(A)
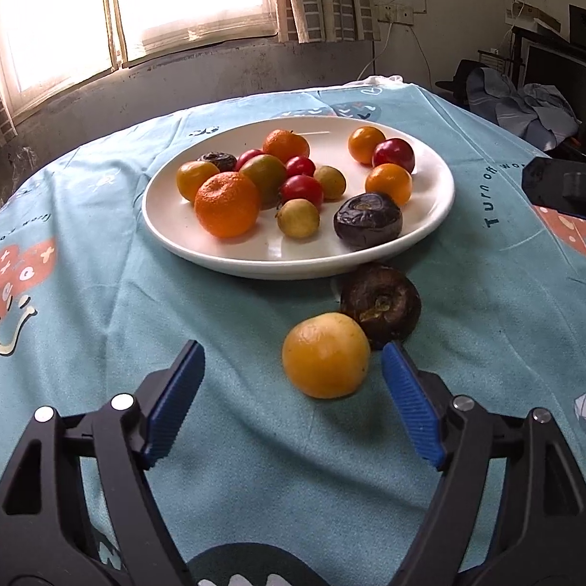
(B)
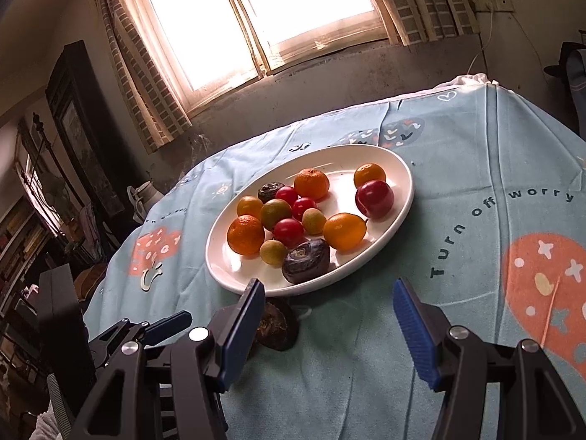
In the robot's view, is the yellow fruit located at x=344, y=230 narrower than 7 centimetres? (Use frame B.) yep
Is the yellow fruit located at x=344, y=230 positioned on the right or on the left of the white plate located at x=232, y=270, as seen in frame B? right
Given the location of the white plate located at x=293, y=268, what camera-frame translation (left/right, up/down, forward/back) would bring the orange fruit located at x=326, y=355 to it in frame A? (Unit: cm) 1.3 left, 3.4 up, 3.0 forward
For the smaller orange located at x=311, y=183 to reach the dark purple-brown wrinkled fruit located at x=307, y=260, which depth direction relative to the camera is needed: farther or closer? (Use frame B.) closer
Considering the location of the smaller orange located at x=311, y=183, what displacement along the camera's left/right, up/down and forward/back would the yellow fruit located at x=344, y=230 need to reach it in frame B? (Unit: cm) 3.5 left, 5.3 up, 8.5 forward
